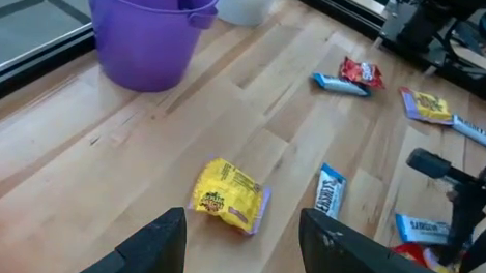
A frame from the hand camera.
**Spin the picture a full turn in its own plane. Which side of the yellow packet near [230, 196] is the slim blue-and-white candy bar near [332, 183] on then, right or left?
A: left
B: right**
B

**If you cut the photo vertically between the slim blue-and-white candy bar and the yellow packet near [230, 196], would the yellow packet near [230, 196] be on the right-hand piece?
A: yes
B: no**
B

